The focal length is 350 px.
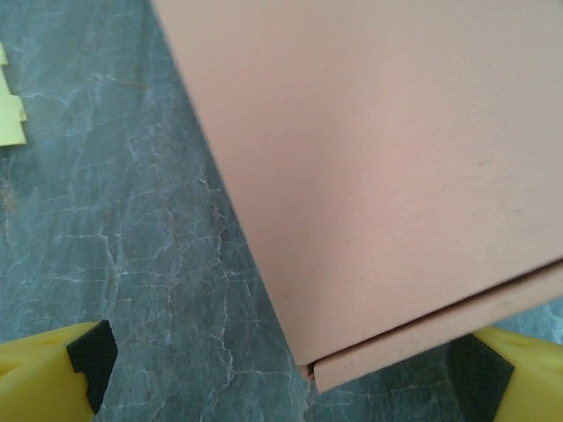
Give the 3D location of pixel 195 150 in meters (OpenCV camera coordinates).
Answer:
(-0.038, -0.028, 0.161)

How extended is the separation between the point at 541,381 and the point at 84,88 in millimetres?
225

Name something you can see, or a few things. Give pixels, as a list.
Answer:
- box (387, 158)

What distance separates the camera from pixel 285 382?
0.130 metres

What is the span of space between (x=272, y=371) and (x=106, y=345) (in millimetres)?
65

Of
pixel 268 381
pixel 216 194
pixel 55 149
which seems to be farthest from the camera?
pixel 55 149

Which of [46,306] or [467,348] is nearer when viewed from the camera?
[467,348]

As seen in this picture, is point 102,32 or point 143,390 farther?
point 102,32

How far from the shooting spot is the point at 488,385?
77 mm

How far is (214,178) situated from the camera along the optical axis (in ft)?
0.510

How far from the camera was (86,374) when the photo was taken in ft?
0.269

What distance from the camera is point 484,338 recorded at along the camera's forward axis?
8.0 cm

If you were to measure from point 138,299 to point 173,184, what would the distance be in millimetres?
55

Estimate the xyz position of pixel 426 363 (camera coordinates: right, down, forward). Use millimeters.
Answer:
(51, 52, 118)

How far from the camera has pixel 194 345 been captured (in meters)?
0.144

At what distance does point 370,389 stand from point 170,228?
105mm

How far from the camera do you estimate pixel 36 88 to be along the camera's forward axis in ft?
0.665

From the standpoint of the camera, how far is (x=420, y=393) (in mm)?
116
